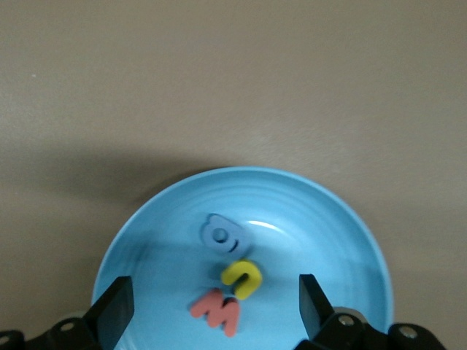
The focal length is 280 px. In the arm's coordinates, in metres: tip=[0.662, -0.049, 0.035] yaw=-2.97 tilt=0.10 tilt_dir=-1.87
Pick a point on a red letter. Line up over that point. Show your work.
Red letter: pixel (217, 310)
Spot straight below the gripper: (216, 259)
Offset right in the image ≈ -0.001 m
Offset up in the image ≈ -0.033 m
Image right, in the arm's axes = (cos(yaw), sin(yaw)) = (cos(-2.97), sin(-2.97)) = (-0.985, -0.171)
Image up, in the arm's axes = (-sin(yaw), cos(yaw)) = (0.171, -0.985)
Move = offset right × image right + offset up × image up = -0.001 × (-0.985, -0.171) + (-0.033) × (0.171, -0.985) = (-0.005, 0.033) m
Goal = tip + move = (0.662, -0.049) + (-0.005, 0.033) = (0.657, -0.016) m
Length of the move = √((-0.005)² + 0.033²) = 0.033 m
Already lined up (within 0.02 m)? 0.033 ≥ 0.02, so no
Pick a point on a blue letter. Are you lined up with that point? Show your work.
Blue letter: pixel (222, 236)
Spot straight below the gripper: (216, 259)
Offset right in the image ≈ 0.004 m
Offset up in the image ≈ 0.017 m
Image right, in the arm's axes = (cos(yaw), sin(yaw)) = (cos(-2.97), sin(-2.97)) = (-0.985, -0.171)
Image up, in the arm's axes = (-sin(yaw), cos(yaw)) = (0.171, -0.985)
Move = offset right × image right + offset up × image up = 0.004 × (-0.985, -0.171) + 0.017 × (0.171, -0.985) = (-0.001, -0.017) m
Goal = tip + move = (0.662, -0.049) + (-0.001, -0.017) = (0.661, -0.066) m
Length of the move = √((-0.001)² + (-0.017)²) = 0.017 m
Lined up (within 0.02 m)? 0.017 < 0.02, so yes
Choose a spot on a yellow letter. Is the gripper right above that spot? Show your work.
Yellow letter: pixel (242, 280)
Spot straight below the gripper: (216, 259)
Offset right in the image ≈ 0.018 m
Offset up in the image ≈ -0.014 m
Image right, in the arm's axes = (cos(yaw), sin(yaw)) = (cos(-2.97), sin(-2.97)) = (-0.985, -0.171)
Image up, in the arm's axes = (-sin(yaw), cos(yaw)) = (0.171, -0.985)
Move = offset right × image right + offset up × image up = 0.018 × (-0.985, -0.171) + (-0.014) × (0.171, -0.985) = (-0.020, 0.011) m
Goal = tip + move = (0.662, -0.049) + (-0.020, 0.011) = (0.642, -0.038) m
Length of the move = √((-0.020)² + 0.011²) = 0.023 m
Lined up (within 0.02 m)? 0.023 ≥ 0.02, so no
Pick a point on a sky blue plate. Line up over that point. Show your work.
Sky blue plate: pixel (328, 241)
Spot straight below the gripper: (216, 259)
Offset right in the image ≈ 0.077 m
Offset up in the image ≈ 0.013 m
Image right, in the arm's axes = (cos(yaw), sin(yaw)) = (cos(-2.97), sin(-2.97)) = (-0.985, -0.171)
Image up, in the arm's axes = (-sin(yaw), cos(yaw)) = (0.171, -0.985)
Move = offset right × image right + offset up × image up = 0.077 × (-0.985, -0.171) + 0.013 × (0.171, -0.985) = (-0.074, -0.026) m
Goal = tip + move = (0.662, -0.049) + (-0.074, -0.026) = (0.588, -0.075) m
Length of the move = √((-0.074)² + (-0.026)²) = 0.078 m
Already lined up (within 0.02 m)? 0.078 ≥ 0.02, so no
